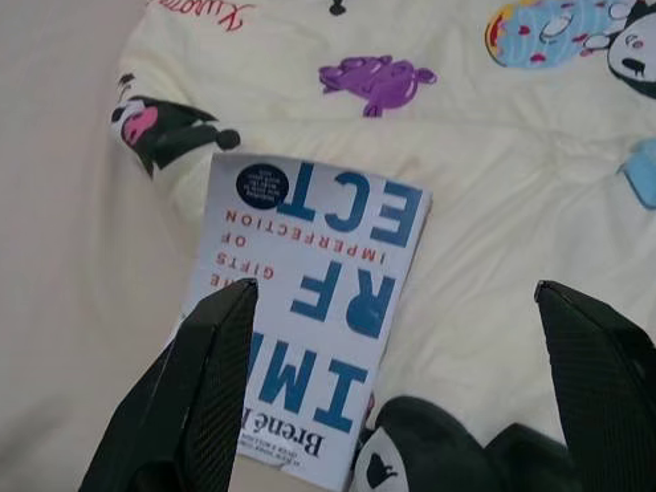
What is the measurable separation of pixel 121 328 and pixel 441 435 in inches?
10.54

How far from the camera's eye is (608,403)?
3.15 inches

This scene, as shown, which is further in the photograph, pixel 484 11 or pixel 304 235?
pixel 484 11

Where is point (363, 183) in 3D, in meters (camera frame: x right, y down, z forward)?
(0.024, -0.041, 0.357)

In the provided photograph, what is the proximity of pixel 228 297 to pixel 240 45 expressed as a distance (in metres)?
0.539

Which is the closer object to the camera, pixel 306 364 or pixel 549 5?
pixel 306 364

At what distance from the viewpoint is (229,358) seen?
3.55 inches

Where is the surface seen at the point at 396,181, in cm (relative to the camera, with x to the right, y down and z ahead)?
(4.6, -4.3, 35.6)

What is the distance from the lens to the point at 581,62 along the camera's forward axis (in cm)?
48.3

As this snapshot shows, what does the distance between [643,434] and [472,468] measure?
0.691 feet

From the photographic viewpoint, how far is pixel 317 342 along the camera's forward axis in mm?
348

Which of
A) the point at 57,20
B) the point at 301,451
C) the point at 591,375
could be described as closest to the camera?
the point at 591,375

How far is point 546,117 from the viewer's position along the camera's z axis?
17.87 inches

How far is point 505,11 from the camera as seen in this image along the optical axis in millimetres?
557

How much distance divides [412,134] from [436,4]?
28.2 centimetres

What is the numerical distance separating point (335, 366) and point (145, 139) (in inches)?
10.08

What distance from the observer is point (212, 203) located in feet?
1.202

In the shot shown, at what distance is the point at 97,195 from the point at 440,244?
13.75 inches

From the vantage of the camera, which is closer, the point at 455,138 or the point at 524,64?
the point at 455,138

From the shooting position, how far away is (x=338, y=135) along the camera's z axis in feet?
1.322

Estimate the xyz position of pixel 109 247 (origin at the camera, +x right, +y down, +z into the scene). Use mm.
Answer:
(-190, 1, 478)

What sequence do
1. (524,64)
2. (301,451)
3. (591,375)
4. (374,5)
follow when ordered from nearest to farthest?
(591,375) → (301,451) → (524,64) → (374,5)

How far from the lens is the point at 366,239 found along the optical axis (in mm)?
354
